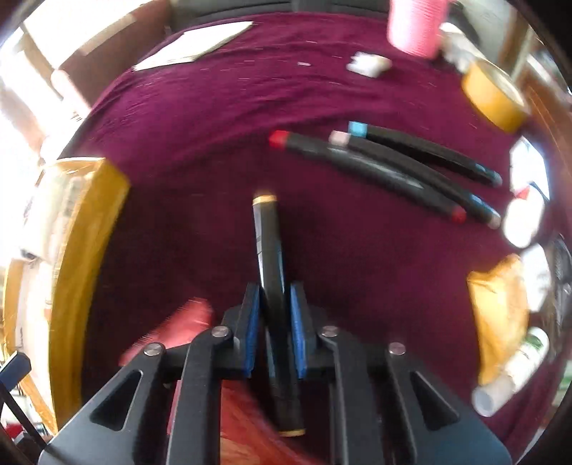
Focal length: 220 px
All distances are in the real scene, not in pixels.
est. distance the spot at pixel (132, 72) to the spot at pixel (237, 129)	0.370 m
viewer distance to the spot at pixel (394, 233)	0.125 m
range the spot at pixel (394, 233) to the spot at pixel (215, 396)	0.129 m
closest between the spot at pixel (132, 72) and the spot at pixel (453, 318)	the spot at pixel (453, 318)
